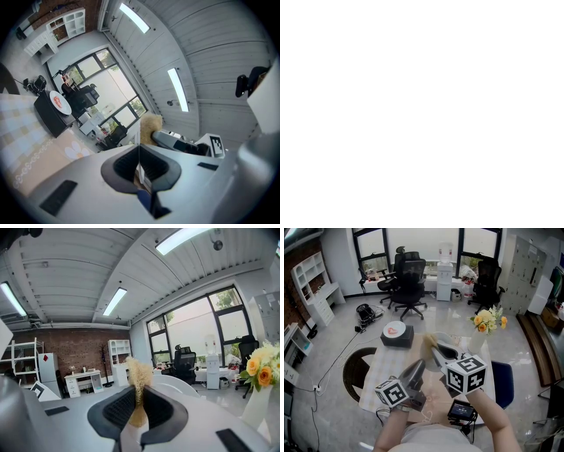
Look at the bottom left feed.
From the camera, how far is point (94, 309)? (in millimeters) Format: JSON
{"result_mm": 2430}
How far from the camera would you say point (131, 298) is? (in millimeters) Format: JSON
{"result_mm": 2367}
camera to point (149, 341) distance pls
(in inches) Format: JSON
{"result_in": 136.0}
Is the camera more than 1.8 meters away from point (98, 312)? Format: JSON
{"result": true}
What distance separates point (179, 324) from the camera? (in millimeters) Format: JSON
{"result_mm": 2514}
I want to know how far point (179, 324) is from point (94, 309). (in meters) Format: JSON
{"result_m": 2.999}
